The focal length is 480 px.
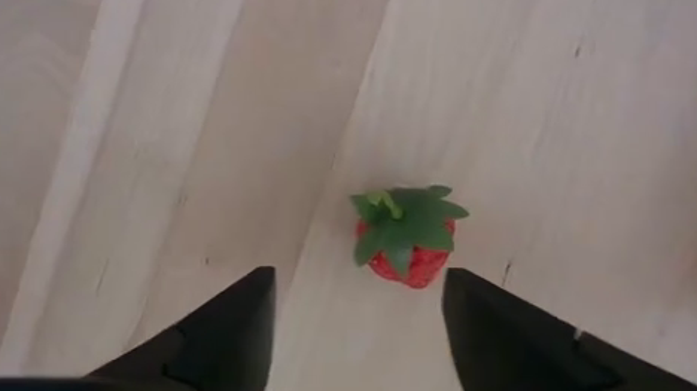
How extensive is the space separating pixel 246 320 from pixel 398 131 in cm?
10.7

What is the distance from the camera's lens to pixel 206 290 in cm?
16.9

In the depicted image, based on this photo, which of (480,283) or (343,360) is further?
(343,360)

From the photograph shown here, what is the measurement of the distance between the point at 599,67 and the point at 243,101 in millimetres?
125

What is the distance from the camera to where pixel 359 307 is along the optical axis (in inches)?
6.86

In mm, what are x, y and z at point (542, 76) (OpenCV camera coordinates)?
(68, -42, 174)

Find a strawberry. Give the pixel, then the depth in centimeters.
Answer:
[407, 235], 14.7 centimeters

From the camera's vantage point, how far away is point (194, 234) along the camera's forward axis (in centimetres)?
16.7

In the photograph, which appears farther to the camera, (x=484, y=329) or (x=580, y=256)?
(x=580, y=256)

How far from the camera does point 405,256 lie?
0.15m

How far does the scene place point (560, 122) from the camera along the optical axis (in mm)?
176

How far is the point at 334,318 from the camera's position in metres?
0.17

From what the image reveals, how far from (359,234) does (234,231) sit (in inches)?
1.76

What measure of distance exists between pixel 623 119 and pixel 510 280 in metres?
0.07

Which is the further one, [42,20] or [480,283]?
[42,20]

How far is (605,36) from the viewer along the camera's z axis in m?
0.17

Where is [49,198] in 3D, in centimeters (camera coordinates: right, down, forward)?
(-10.5, 0.1, 16.2)

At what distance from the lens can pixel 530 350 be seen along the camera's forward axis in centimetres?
7.0
